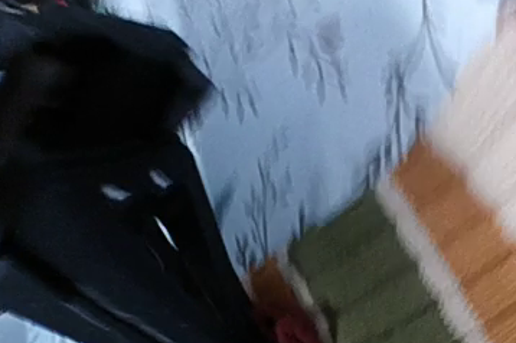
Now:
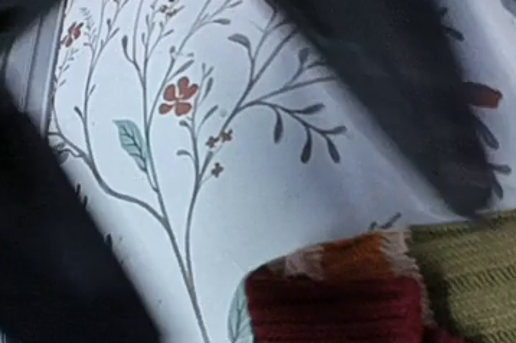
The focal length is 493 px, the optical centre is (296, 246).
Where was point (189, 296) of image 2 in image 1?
hidden
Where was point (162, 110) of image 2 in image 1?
hidden
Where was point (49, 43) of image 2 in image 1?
hidden
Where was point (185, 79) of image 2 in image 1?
hidden
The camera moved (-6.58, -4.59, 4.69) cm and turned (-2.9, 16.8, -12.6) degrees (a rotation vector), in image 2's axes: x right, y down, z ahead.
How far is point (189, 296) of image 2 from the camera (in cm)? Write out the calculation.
Same point in image 1: hidden, so can't triangulate
Depth by eye ≈ 13.3 cm
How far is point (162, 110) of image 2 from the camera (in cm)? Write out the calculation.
Same point in image 1: hidden, so can't triangulate
Depth by eye ≈ 15.8 cm
